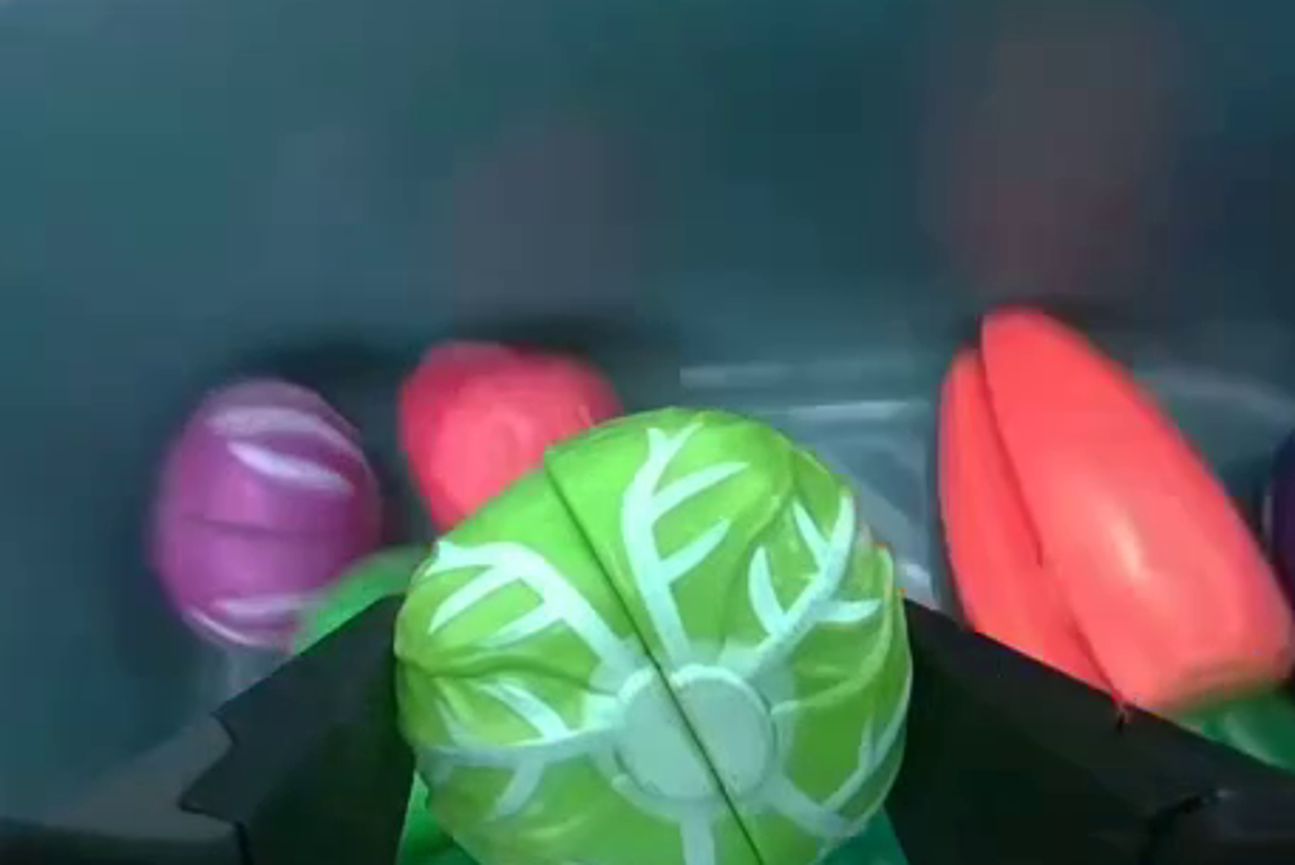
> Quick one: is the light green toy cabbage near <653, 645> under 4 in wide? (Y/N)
Y.
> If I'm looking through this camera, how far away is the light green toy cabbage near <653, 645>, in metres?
The light green toy cabbage near <653, 645> sits about 0.078 m away.
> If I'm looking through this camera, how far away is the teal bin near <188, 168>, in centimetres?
The camera is 14.5 cm from the teal bin near <188, 168>.
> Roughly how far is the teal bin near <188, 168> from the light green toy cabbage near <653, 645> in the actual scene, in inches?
Looks like 4.4 in.
